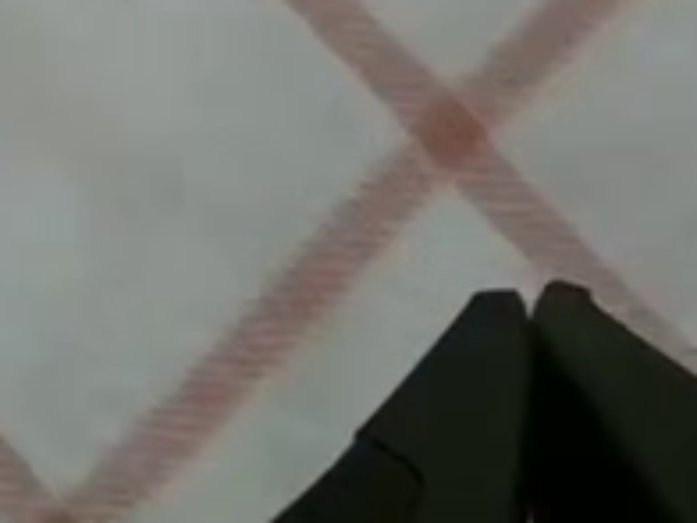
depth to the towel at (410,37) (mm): 148
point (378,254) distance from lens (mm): 150
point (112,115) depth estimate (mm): 148
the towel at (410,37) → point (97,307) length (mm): 53
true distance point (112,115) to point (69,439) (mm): 42
